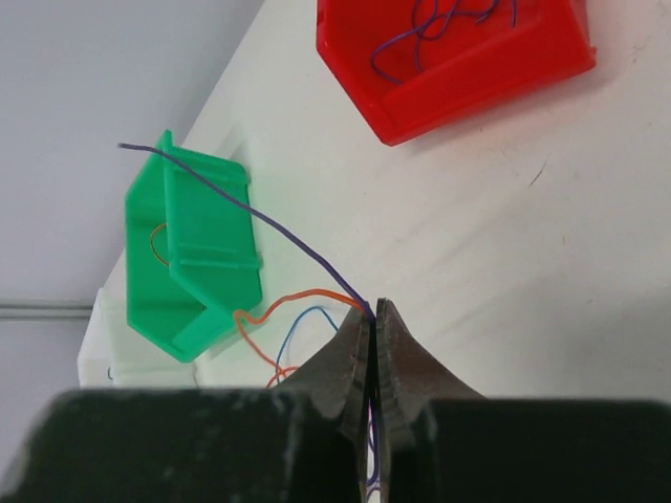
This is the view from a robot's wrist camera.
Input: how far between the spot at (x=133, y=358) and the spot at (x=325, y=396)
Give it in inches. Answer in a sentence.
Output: A straight line from the spot at (x=133, y=358) to the spot at (x=325, y=396) would be 17.9 inches long.
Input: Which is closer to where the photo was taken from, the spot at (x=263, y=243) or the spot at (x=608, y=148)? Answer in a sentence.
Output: Out of the spot at (x=263, y=243) and the spot at (x=608, y=148), closest to the camera is the spot at (x=608, y=148).
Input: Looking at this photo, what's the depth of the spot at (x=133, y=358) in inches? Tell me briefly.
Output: The spot at (x=133, y=358) is at a depth of 18.6 inches.
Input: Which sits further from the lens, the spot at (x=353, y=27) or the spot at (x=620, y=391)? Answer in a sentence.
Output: Checking the spot at (x=620, y=391) against the spot at (x=353, y=27), the farther from the camera turns out to be the spot at (x=353, y=27).
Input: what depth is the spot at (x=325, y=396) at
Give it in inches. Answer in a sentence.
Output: The distance from the camera to the spot at (x=325, y=396) is 2.9 inches.
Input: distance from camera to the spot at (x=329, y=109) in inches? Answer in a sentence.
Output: The camera sees the spot at (x=329, y=109) at a depth of 14.2 inches.
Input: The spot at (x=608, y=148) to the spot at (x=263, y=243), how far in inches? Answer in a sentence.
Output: The real-world distance between the spot at (x=608, y=148) and the spot at (x=263, y=243) is approximately 11.7 inches.
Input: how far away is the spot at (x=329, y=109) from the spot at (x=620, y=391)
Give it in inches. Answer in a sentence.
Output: Measured in 3D, the distance from the spot at (x=620, y=391) to the spot at (x=329, y=109) is 11.0 inches.
